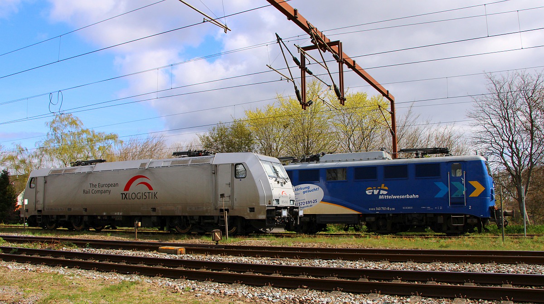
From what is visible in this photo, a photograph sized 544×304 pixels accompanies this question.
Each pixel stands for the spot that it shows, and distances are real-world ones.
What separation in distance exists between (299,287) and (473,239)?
30.6ft

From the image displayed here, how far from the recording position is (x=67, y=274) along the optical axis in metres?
9.36

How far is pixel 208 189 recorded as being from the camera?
16.7m

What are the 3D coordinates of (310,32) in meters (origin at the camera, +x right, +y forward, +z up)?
(1.18, 12.43, 3.68)

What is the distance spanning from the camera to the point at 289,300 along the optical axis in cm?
681

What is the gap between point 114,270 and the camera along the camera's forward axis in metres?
9.66

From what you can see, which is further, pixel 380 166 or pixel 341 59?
pixel 380 166

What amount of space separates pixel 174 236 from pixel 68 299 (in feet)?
32.1

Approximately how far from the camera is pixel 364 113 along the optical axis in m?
31.8

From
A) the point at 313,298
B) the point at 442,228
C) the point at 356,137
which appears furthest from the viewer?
the point at 356,137

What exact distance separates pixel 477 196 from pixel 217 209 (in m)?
10.3

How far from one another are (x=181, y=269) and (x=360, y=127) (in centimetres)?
2495

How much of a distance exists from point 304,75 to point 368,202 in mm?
7097

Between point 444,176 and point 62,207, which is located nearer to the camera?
point 444,176

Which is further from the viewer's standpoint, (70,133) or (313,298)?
(70,133)

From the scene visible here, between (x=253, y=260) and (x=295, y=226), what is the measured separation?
9.07 meters

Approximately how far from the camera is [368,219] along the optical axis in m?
17.8

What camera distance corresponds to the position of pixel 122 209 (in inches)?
747

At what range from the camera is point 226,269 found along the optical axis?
9.16m

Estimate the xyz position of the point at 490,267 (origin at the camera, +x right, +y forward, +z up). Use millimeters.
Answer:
(4806, 8906, -2535)

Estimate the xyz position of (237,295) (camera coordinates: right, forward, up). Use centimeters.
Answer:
(-62, 724, -256)

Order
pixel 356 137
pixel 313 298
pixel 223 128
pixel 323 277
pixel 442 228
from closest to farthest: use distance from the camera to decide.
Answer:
pixel 313 298 → pixel 323 277 → pixel 442 228 → pixel 356 137 → pixel 223 128

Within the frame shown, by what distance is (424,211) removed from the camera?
16703 mm
